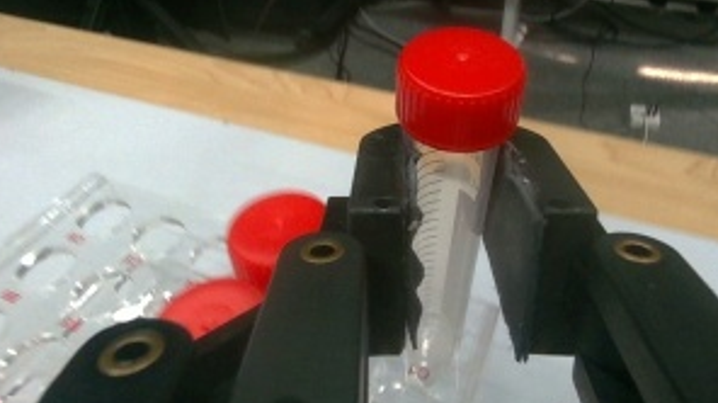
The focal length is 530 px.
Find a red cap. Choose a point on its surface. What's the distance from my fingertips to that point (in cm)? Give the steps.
Where the fingertips would meet: pixel (438, 173), depth ≈ 11.2 cm
Red cap: pixel (459, 64), depth ≈ 7.4 cm
Ahead = object depth − fingertip depth = 7.4 − 11.2 = -3.8 cm
Right of the fingertips ≈ 0.0 cm
Down from the fingertips ≈ -1.7 cm
Total distance = √(ahead² + right² + down²) = √((-3.8)² + 0.0² + (-1.7)²) = 4.2 cm
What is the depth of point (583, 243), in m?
0.073
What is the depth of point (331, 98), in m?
0.399
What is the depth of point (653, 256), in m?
0.068
